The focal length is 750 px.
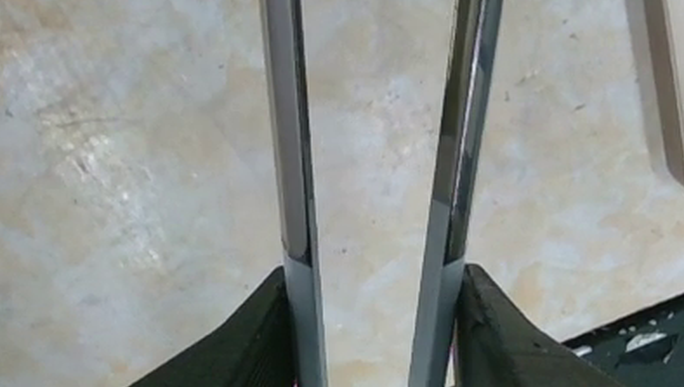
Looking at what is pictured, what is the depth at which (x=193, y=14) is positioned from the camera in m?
0.25

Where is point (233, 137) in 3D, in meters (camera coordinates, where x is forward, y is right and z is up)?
(0.269, -0.038, 0.020)

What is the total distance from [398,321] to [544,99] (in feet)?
0.34

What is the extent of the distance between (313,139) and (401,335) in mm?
91

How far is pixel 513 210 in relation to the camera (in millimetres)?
283

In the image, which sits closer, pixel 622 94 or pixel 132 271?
pixel 622 94

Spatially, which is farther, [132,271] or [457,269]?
[132,271]

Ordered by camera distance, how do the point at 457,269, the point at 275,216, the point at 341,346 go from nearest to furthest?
the point at 457,269 → the point at 275,216 → the point at 341,346

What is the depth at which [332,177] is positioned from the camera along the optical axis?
276 mm

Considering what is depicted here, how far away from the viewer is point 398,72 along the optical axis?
261 mm

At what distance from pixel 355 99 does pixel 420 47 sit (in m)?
0.03

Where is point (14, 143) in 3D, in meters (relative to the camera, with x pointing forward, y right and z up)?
(0.267, -0.114, 0.018)

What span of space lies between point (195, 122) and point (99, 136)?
3.4 cm

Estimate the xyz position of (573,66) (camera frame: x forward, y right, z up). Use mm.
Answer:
(261, 82, 45)

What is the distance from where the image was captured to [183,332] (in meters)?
0.30

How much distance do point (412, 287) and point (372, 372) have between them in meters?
0.04

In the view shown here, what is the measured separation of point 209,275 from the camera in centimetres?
29.0

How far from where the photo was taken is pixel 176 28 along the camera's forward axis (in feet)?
0.83

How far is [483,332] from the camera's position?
0.11m

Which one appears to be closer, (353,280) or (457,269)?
(457,269)

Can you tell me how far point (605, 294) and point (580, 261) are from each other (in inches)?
0.77

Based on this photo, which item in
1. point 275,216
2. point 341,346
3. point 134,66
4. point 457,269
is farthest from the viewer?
point 341,346

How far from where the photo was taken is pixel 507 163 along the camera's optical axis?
275 millimetres
